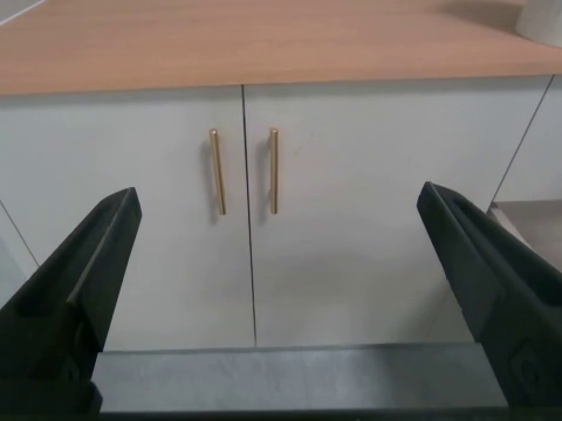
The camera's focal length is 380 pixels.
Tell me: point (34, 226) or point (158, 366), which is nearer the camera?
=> Point (34, 226).
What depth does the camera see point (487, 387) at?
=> ~951 mm.
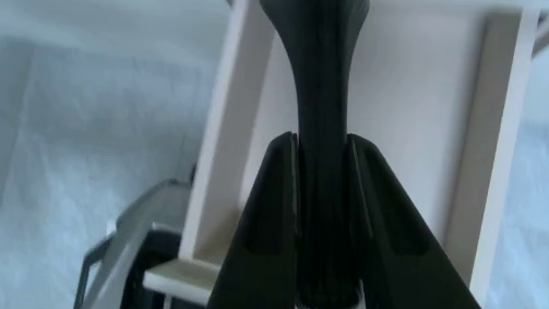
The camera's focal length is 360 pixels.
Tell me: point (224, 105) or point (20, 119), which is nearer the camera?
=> Point (224, 105).
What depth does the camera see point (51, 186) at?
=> ~1115 mm.
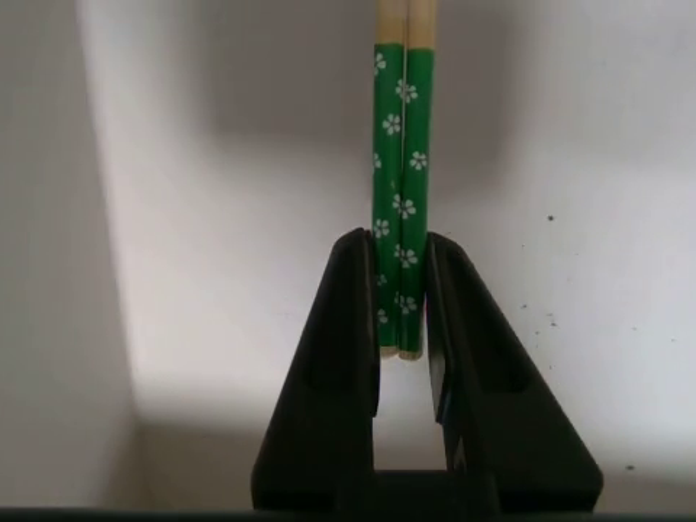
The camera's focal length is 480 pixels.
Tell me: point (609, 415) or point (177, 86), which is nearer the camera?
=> Point (177, 86).
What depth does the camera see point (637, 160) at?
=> ~142 mm.
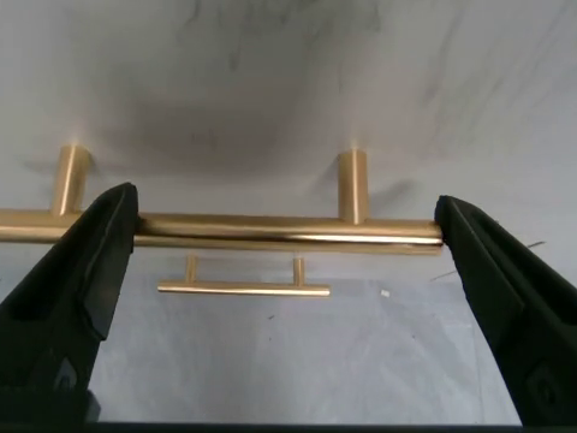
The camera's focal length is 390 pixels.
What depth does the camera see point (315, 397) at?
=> ~476 mm.
